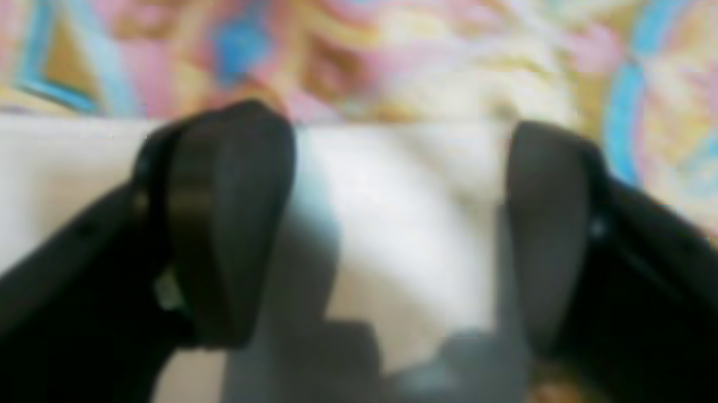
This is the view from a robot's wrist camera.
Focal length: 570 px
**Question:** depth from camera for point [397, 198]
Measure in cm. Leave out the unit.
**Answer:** 12.6

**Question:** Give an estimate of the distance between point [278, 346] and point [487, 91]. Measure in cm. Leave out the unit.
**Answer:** 7.5

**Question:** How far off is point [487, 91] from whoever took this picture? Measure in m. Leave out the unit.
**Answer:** 0.121

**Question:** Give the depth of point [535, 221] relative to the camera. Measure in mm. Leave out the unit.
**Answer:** 96

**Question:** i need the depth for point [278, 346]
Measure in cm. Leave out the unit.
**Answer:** 13.3

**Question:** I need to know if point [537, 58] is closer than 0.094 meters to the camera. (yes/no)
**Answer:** No.

